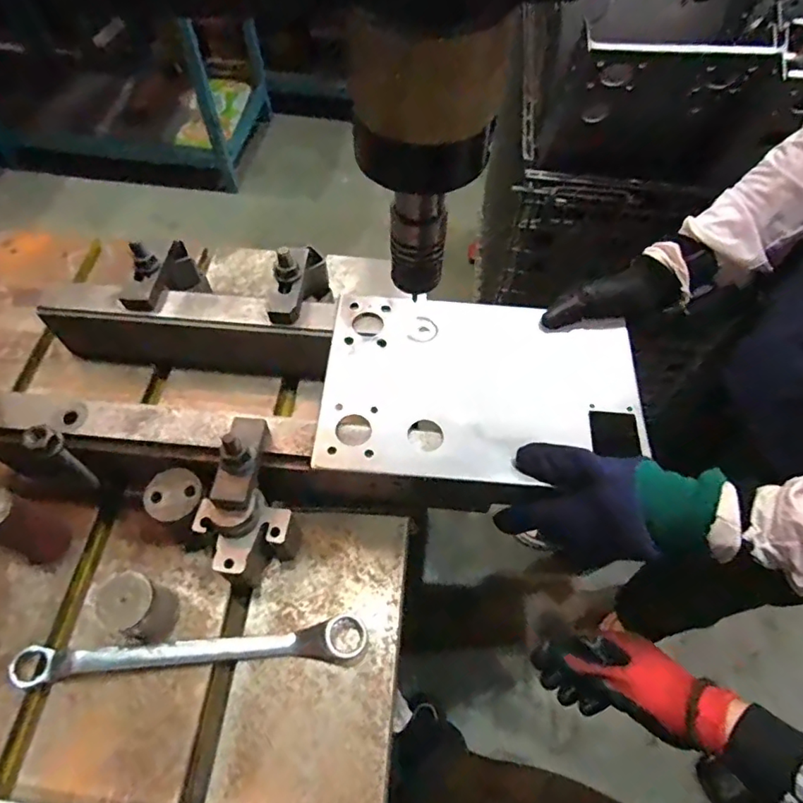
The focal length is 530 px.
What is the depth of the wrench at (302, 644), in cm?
45.5
